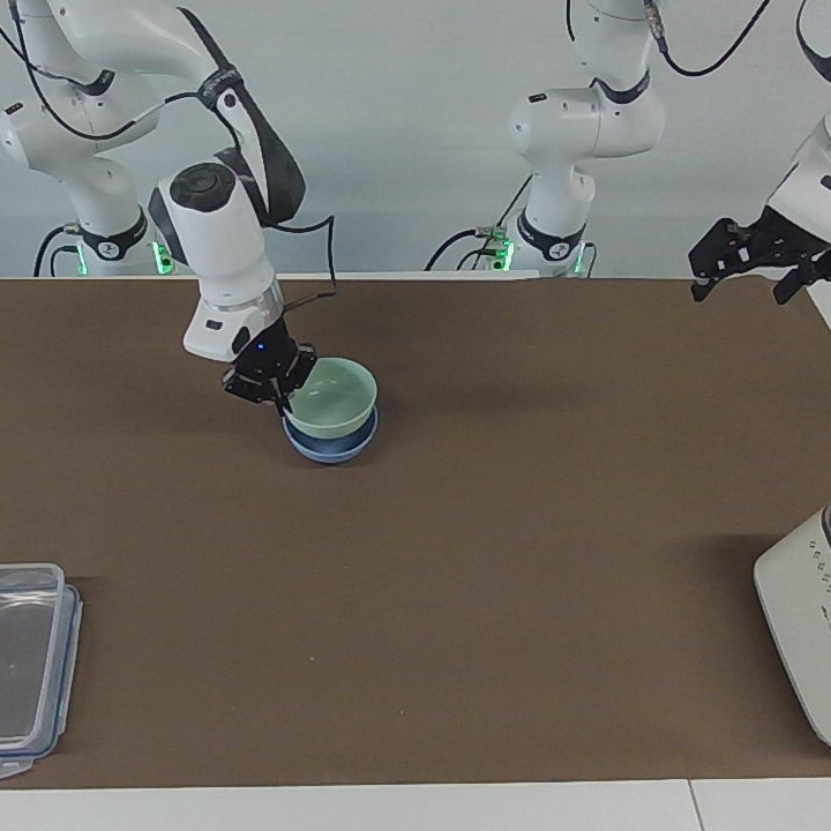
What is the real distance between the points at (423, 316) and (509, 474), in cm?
32.7
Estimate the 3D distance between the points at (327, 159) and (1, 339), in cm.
96.6
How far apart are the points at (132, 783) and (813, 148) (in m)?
0.897
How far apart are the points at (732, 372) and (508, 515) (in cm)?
47.5
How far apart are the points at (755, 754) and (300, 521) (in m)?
0.603
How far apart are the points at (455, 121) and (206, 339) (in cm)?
118.8
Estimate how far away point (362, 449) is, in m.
1.027
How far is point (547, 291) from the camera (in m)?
1.234
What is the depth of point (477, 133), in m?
1.733
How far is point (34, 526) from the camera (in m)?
0.958
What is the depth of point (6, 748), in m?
0.788
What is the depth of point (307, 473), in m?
1.014
